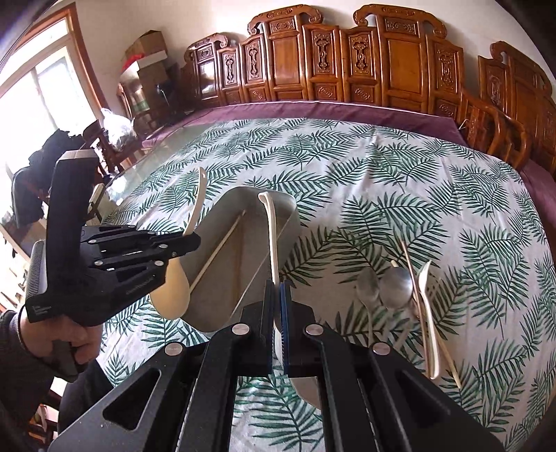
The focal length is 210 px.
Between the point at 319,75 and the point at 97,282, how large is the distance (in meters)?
1.341

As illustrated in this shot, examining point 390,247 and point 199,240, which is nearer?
point 199,240

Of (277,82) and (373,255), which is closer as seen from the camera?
(373,255)

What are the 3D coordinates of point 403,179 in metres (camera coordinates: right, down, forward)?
(0.239, -0.104, 0.346)

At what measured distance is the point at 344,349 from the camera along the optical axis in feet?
0.219

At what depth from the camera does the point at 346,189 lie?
1.167 feet

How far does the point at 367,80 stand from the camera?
860mm

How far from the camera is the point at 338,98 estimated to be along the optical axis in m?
1.015

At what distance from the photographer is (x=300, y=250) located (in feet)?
0.968

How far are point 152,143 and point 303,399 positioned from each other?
162.6 centimetres

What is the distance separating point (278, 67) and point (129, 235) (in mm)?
1383

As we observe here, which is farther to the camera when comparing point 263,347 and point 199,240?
point 199,240

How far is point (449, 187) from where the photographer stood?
1.012 feet

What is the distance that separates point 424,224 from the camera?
27.5 centimetres

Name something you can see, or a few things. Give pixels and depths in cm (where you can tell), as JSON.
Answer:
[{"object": "window", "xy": [39, 90]}, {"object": "white fork", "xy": [425, 299], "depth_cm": 19.5}, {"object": "chopstick", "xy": [409, 264], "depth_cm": 23.8}]

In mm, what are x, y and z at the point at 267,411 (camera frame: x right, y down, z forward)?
(-10, 185, 168)

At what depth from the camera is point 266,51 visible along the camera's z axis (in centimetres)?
100.3

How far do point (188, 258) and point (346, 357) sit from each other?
0.262m
